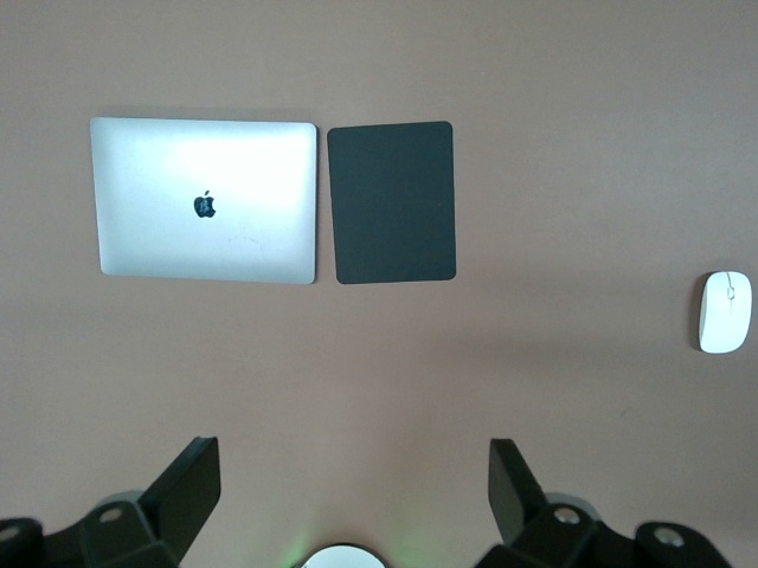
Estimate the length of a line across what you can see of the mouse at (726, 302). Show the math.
Actual span ≈ 11.2 cm
Edge pixels: (721, 353), (730, 271)
Apparent span = √((730 - 721)² + (353 - 271)²) = 82 px
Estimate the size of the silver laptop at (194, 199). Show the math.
Actual span ≈ 30.4 cm
Edge pixels: (96, 197), (315, 203)
Apparent span = √((315 - 96)² + (203 - 197)²) = 219 px
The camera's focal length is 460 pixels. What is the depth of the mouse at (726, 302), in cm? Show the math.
Distance = focal length · actual span / apparent span = 460 · 11.2 / 82 = 62.8 cm
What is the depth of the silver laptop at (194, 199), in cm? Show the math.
Distance = focal length · actual span / apparent span = 460 · 30.4 / 219 = 63.9 cm
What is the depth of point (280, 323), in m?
0.651
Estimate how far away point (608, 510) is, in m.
0.683
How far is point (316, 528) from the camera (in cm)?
70.9
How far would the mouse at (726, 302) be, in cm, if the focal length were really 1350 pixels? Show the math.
Distance = focal length · actual span / apparent span = 1350 · 11.2 / 82 = 184.4 cm
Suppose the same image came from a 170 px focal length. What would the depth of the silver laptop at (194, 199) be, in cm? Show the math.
Distance = focal length · actual span / apparent span = 170 · 30.4 / 219 = 23.6 cm
